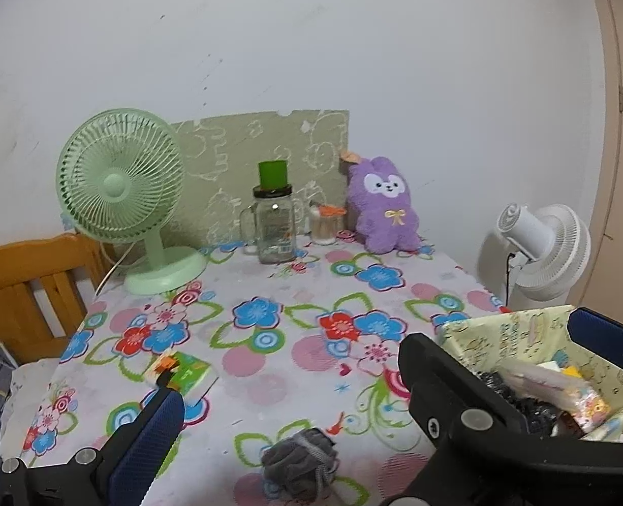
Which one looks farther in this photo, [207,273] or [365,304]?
[207,273]

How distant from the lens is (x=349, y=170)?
0.671 metres

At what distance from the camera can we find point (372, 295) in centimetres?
47.8

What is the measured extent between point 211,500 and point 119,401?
174 millimetres

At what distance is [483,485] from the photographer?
0.039m

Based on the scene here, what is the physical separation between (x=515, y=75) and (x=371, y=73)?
468mm

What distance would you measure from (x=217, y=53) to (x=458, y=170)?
64.3 cm

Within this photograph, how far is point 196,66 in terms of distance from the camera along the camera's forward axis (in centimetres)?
53.2

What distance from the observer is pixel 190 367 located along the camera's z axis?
0.309 meters

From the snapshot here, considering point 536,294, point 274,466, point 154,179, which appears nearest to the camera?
point 274,466

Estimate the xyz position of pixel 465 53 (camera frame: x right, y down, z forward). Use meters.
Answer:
(0.385, -0.534, 0.616)

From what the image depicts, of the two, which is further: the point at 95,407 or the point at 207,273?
the point at 207,273

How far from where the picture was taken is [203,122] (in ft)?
1.919

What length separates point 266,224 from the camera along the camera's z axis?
55.4cm

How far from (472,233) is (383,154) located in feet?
1.224

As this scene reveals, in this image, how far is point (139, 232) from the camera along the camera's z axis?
1.471ft

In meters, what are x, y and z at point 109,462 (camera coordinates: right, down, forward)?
(-0.055, 0.054, 0.057)

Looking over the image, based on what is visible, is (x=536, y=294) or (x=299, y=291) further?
(x=536, y=294)

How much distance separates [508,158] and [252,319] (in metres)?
0.835

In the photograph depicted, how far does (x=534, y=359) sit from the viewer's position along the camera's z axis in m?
0.278

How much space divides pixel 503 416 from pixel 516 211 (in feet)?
2.632

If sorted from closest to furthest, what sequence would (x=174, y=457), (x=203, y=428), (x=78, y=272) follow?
(x=174, y=457) < (x=203, y=428) < (x=78, y=272)

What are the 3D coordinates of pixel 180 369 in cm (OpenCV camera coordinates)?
(-14.7, 12.4, 30.7)
